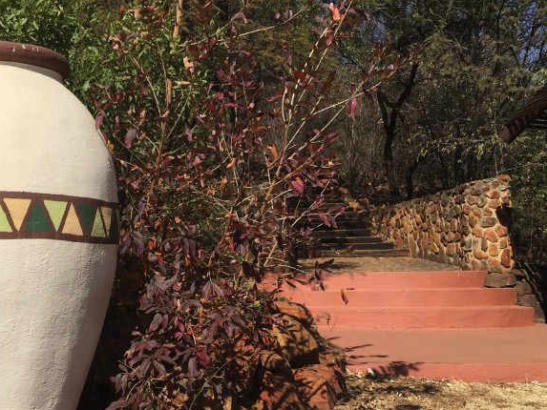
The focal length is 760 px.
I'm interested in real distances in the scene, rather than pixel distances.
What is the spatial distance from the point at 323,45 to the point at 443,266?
6.94 m

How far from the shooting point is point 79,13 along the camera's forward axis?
5.43 meters

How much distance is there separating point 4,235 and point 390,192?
14013 millimetres

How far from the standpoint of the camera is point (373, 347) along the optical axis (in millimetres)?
6863

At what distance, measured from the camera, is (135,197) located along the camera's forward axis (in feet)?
13.9

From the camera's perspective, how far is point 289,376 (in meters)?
4.74

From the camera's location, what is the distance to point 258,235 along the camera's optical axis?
12.1ft

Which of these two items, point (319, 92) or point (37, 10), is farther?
point (37, 10)

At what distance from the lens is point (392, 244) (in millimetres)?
12835

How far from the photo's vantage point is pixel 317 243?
4.03 meters

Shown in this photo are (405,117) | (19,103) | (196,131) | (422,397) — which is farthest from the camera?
(405,117)

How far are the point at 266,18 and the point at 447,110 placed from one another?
3.90 meters

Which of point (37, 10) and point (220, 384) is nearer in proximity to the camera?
point (220, 384)

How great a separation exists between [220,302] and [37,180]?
1030 mm

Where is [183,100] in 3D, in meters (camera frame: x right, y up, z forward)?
(-0.54, 0.62, 4.51)

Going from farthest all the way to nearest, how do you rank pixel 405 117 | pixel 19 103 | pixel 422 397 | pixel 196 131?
1. pixel 405 117
2. pixel 422 397
3. pixel 196 131
4. pixel 19 103

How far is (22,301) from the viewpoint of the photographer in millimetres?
3286

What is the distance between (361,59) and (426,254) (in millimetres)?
6202

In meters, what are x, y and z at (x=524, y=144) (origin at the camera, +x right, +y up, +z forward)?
(4.67, 1.12, 14.84)

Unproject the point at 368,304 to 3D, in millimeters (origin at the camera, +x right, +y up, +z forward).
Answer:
(1037, -1108, 8476)

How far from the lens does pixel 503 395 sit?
18.0ft

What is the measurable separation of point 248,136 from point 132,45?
0.91 m
